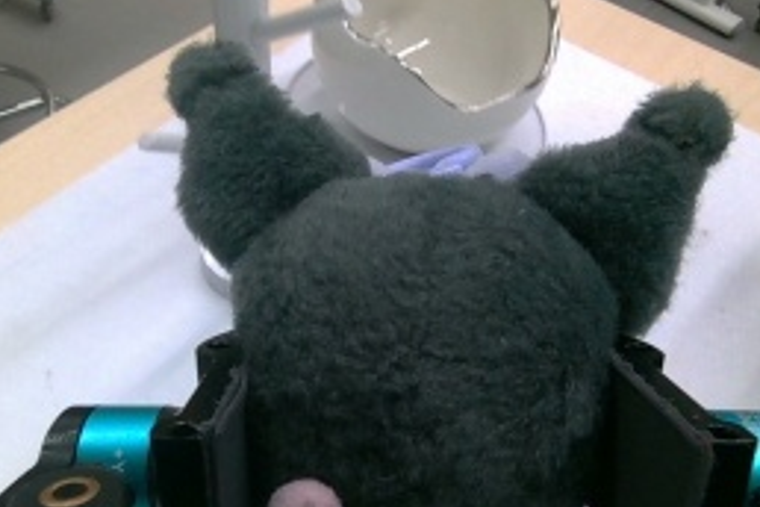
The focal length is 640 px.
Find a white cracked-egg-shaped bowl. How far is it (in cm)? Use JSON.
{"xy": [449, 48], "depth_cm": 38.8}
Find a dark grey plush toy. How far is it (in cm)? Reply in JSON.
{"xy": [428, 313], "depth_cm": 7.4}
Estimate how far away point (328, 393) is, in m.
0.074
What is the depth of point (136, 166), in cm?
37.3
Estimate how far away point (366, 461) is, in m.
0.073
